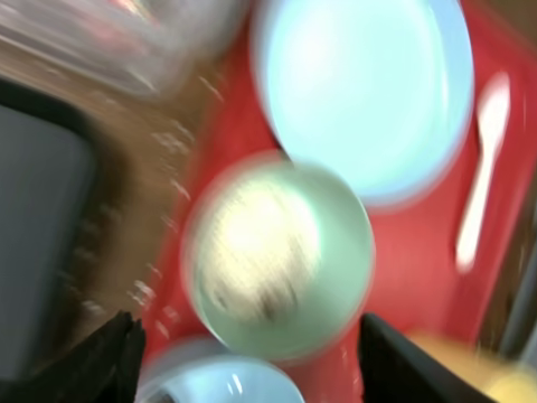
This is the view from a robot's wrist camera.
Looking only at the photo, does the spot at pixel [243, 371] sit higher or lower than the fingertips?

lower

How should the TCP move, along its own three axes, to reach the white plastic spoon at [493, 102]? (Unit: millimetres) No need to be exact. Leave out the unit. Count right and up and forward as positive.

215, 12, 253

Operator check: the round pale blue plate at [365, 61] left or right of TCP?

right

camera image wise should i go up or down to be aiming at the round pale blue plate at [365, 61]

up

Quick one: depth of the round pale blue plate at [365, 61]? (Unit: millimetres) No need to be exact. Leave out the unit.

269

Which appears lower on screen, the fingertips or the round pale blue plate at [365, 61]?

the fingertips

